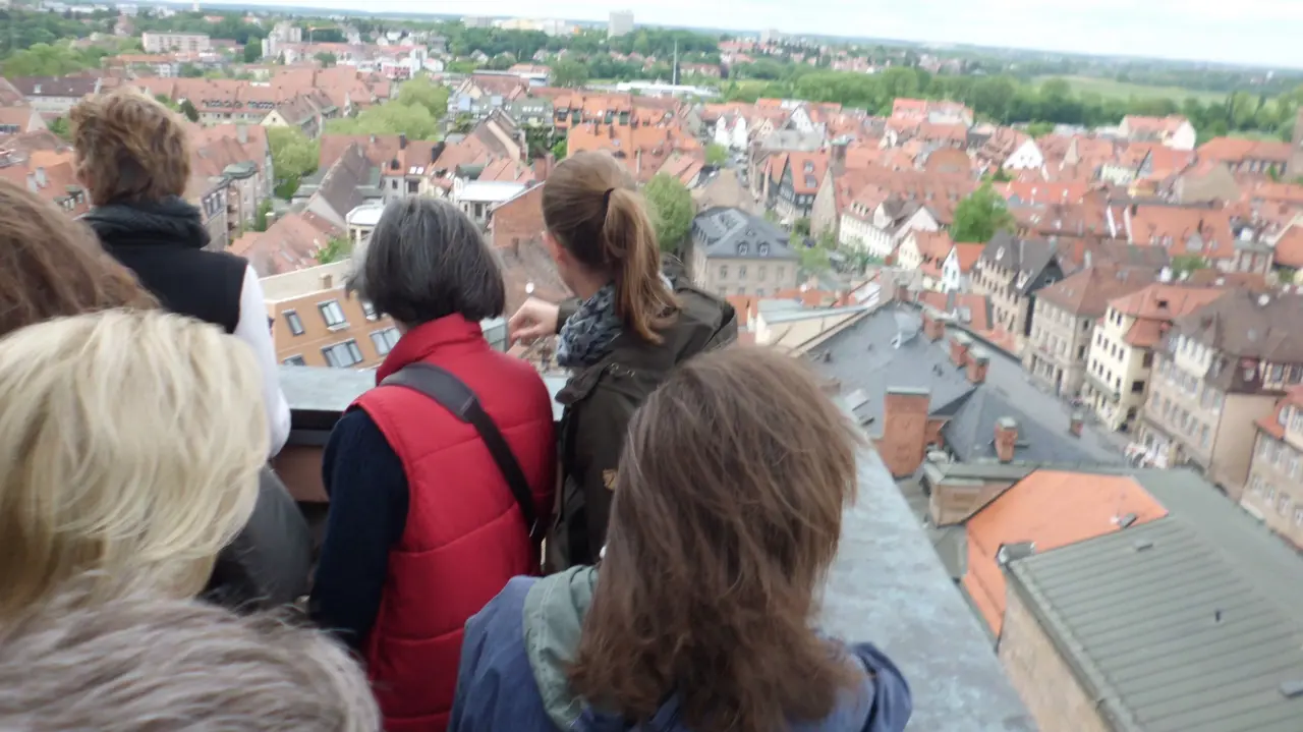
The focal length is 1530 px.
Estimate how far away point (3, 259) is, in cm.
203.9
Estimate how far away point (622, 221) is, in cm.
242.7
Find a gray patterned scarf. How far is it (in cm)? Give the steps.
Location: (591, 329)
Opposite edges: (559, 362), (662, 274)
Apparent size = √((662 - 559)² + (362 - 274)²) = 135 px
Real size ≈ 21.7 cm
Distance = focal length × real size / apparent size = 1530 × 21.7 / 135 = 245.9 cm
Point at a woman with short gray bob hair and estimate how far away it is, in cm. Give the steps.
Location: (432, 467)
Opposite edges: (408, 730), (451, 206)
Apparent size = √((451 - 408)² + (730 - 206)²) = 526 px
Real size ≈ 77.6 cm
Distance = focal length × real size / apparent size = 1530 × 77.6 / 526 = 225.7 cm
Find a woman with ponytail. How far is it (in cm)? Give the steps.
Location: (608, 332)
Opposite edges: (591, 563), (619, 164)
Apparent size = √((619 - 591)² + (563 - 164)²) = 400 px
Real size ≈ 63.3 cm
Distance = focal length × real size / apparent size = 1530 × 63.3 / 400 = 242.1 cm
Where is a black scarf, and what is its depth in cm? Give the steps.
Location: (149, 223)
Opposite edges: (81, 219), (208, 231)
Apparent size = √((208 - 81)² + (231 - 219)²) = 128 px
Real size ≈ 20.7 cm
Distance = focal length × real size / apparent size = 1530 × 20.7 / 128 = 247.4 cm
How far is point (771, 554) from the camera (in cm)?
173.0
